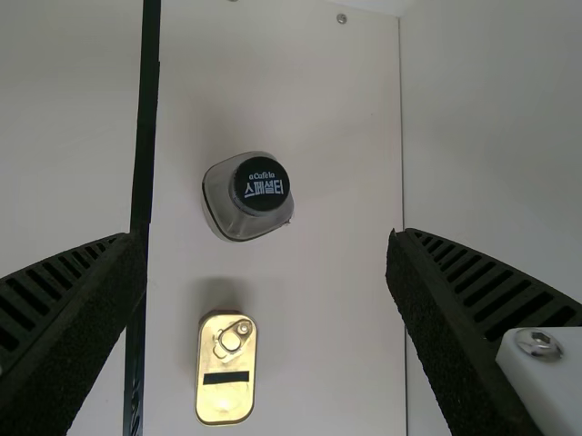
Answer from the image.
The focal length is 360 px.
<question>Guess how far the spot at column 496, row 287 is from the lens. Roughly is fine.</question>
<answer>Maybe 8 cm.</answer>
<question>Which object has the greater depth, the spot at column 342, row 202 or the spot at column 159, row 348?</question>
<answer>The spot at column 342, row 202 lies farther out.</answer>
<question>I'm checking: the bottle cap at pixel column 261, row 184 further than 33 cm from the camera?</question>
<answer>no</answer>
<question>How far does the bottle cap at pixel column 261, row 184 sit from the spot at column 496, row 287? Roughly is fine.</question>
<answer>It comes to 17 cm.</answer>
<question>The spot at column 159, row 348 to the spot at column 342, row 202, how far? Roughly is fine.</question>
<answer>Roughly 26 cm in a straight line.</answer>
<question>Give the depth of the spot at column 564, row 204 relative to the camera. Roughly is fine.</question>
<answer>It's about 26 cm away.</answer>
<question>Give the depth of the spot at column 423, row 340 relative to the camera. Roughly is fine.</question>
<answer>I'd say 9 cm.</answer>
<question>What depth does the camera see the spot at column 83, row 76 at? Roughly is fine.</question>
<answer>I'd estimate 36 cm.</answer>
